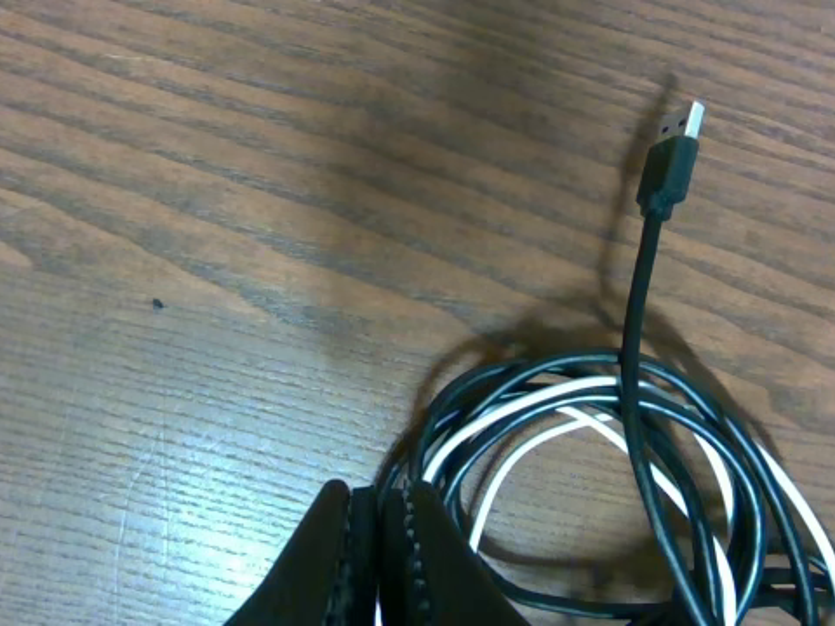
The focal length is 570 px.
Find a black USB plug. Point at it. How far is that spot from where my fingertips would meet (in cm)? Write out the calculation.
Where the fingertips would meet: at (374, 513), depth ≈ 9.5 cm
Black USB plug: at (672, 155), depth ≈ 15.7 cm
Forward = object depth - fingertip depth = 15.7 - 9.5 = 6.2 cm
Right of the fingertips ≈ 8.3 cm
Down from the fingertips ≈ -7.8 cm
Distance = √(forward² + right² + down²) = √(6.2² + 8.3² + (-7.8)²) = 13.0 cm
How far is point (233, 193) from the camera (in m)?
0.175
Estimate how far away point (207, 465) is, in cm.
18.0
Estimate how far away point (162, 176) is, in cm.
17.4
